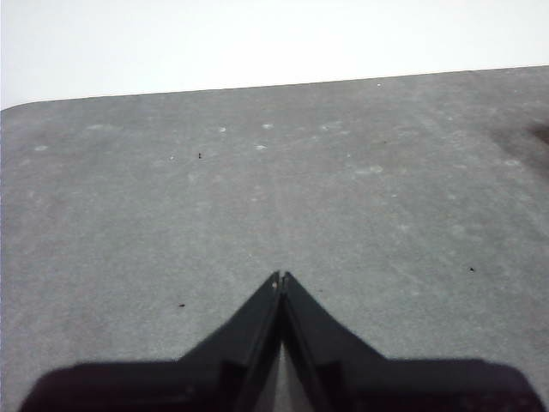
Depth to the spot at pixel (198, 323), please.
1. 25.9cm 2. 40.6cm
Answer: 1
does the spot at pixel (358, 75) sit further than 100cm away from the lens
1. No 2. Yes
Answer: 1
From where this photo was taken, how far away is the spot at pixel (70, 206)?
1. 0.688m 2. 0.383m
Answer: 2
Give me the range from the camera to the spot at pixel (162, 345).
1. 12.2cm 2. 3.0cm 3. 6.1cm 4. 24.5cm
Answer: 4
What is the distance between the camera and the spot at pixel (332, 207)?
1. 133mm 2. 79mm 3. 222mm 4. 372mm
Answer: 4
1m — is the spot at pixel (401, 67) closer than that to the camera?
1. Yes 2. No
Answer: 1
